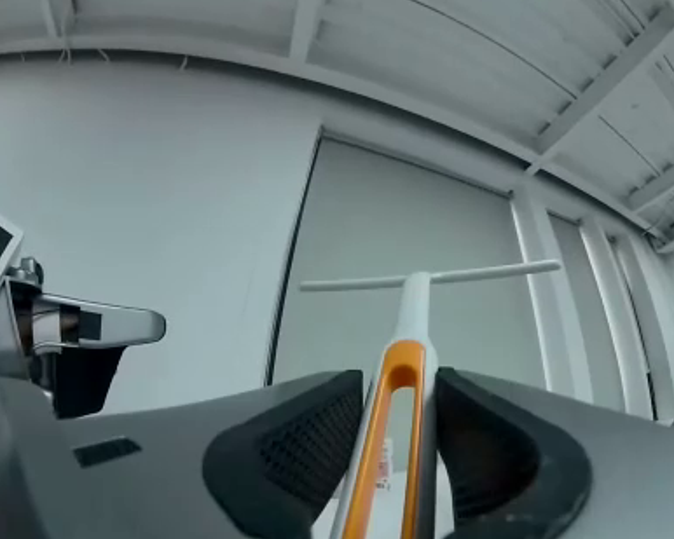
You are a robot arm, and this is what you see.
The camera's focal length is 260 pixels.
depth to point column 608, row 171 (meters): 1.56
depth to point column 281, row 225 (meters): 1.05
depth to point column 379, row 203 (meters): 1.41
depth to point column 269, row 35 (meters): 1.21
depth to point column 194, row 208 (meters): 1.00
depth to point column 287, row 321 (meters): 1.07
